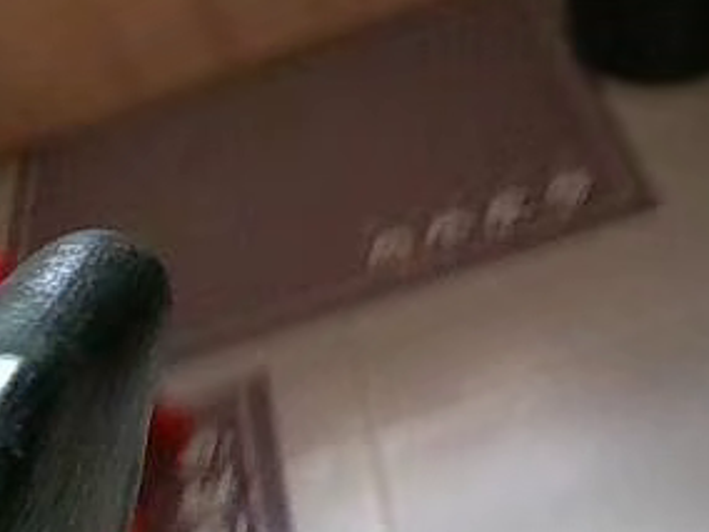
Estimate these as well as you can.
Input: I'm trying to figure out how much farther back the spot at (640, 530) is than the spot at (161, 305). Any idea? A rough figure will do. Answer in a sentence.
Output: Depth difference is 75 centimeters.
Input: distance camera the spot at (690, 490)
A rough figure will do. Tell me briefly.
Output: 87 centimeters, roughly.
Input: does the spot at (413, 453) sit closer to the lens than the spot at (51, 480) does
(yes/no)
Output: no
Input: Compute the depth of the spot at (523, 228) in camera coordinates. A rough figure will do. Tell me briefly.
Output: Roughly 113 centimeters.
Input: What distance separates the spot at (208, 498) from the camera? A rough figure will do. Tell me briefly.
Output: 100 centimeters.
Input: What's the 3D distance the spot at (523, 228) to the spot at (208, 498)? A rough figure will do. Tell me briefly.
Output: Straight line: 44 centimeters.
